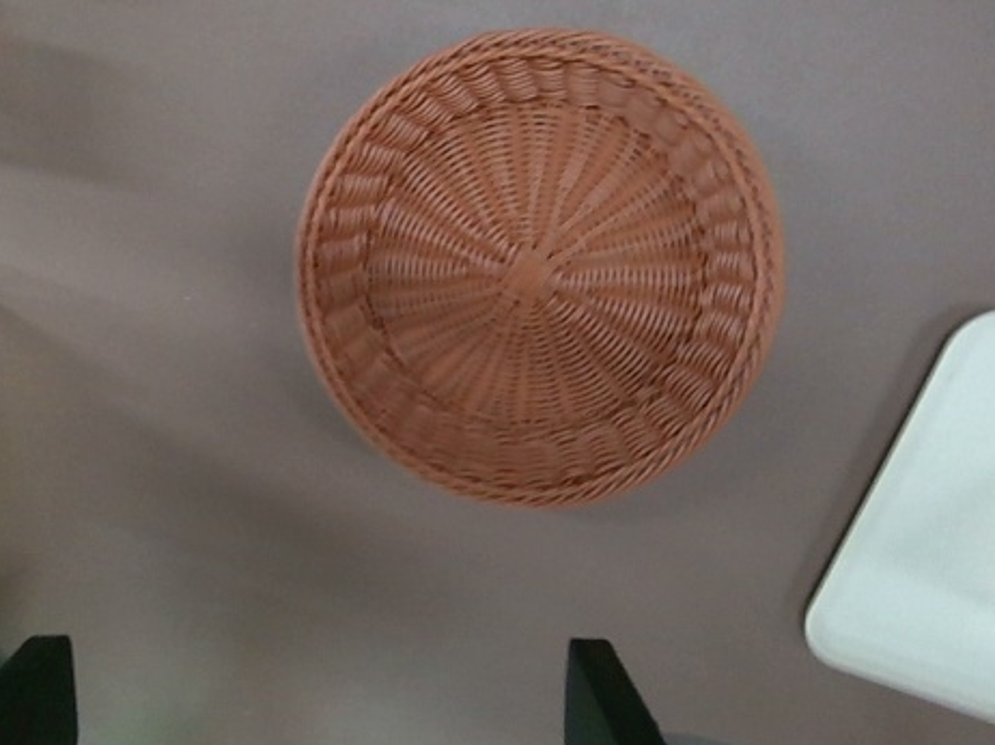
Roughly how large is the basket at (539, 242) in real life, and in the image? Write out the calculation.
Physical size ~ 28.9 cm
Edges: (298, 268), (782, 268)
Size in pixels = 782 - 298 = 484 px
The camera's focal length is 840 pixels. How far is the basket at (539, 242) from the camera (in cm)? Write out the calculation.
Depth = focal length * physical size / size in pixels = 840 * 28.9 / 484 = 50.2 cm
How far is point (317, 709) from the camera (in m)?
0.694
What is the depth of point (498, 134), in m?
0.527
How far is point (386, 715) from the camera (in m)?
0.682
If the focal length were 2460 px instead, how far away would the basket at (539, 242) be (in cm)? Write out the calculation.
Depth = focal length * physical size / size in pixels = 2460 * 28.9 / 484 = 146.9 cm
